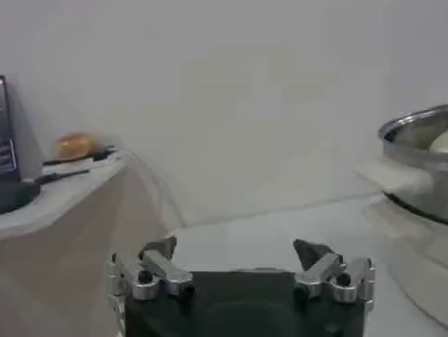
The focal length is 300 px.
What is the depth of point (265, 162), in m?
0.721
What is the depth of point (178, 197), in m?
0.769
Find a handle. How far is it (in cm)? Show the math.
Location: (397, 178)
Opposite edges: (359, 166), (429, 189)
Apparent span = √((429 - 359)² + (189 - 166)²) = 74 px
Actual span ≈ 8.6 cm
Depth = focal length × actual span / apparent span = 300 × 8.6 / 74 = 34.9 cm
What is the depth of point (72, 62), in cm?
72.7
